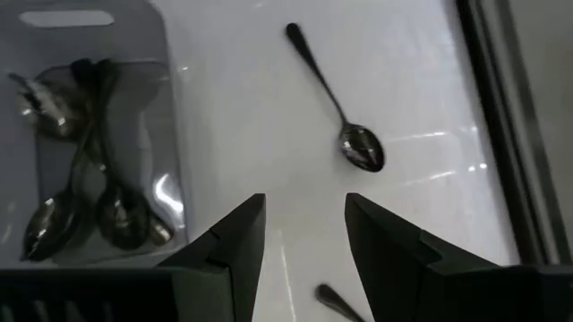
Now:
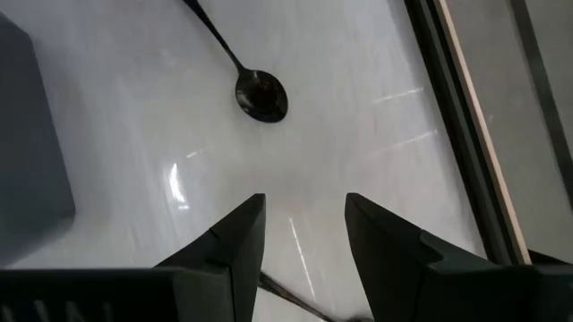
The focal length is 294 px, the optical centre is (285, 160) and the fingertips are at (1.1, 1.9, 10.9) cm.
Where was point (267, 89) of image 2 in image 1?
[367, 143]
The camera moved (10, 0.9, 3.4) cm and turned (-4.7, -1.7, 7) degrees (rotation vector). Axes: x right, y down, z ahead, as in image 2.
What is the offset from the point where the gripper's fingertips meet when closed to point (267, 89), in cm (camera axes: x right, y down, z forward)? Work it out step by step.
In image 1: (367, 143)
Lens distortion: small
Corrected for the turn = (367, 143) rotated by (4.7, 1.7, -7) degrees = (373, 108)
Shift in x = 373 - 267 = 106 px
Pixels from centre = 373 - 285 = 88 px
Depth = (focal length * move right - pixels from centre * move ahead) / shift = (294 * 10 - 88 * 3.4) / 106 = (2940 - 299.2) / 106 = 2640.8 / 106 = 24.9 cm
Right of the camera = (x - centre x) * depth / focal length = (267 - 285) * 24.9 / 294 = -1.5 cm
Down from the camera = (y - centre y) * depth / focal length = (89 - 160) * 24.9 / 294 = -6.0 cm
Offset = (right, down, depth) - fingertips = (-1.5, -6.0, 24.9) - (1.1, 1.9, 10.9) = (-2.6, -7.9, 14.0) cm
Would closing now pinch that exact spot? no
